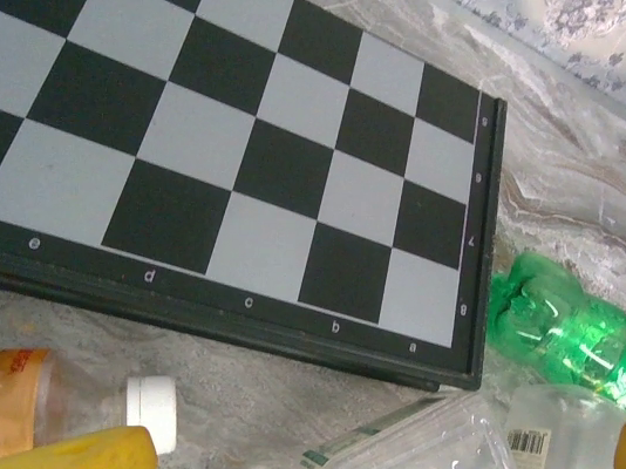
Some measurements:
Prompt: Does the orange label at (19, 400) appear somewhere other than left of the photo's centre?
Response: no

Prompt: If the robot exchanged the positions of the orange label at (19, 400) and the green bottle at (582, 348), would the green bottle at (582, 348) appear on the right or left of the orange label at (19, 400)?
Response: left

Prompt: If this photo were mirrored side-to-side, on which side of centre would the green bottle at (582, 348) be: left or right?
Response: left

